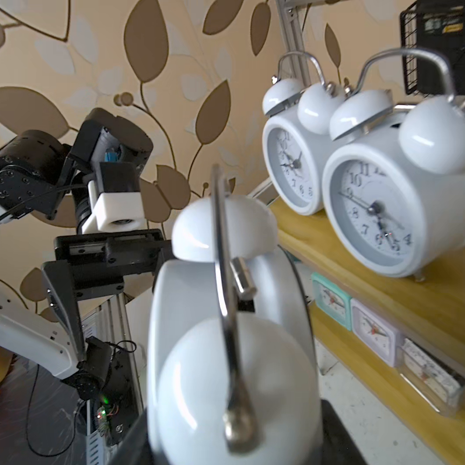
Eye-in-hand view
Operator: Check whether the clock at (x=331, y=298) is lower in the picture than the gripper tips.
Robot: No.
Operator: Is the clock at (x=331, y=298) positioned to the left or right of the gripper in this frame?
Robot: Looks like right.
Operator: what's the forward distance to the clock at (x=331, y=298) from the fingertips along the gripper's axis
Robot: 241 millimetres more.
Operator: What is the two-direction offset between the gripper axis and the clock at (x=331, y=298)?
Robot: Move the gripper 120 millimetres to the right and 118 millimetres down.
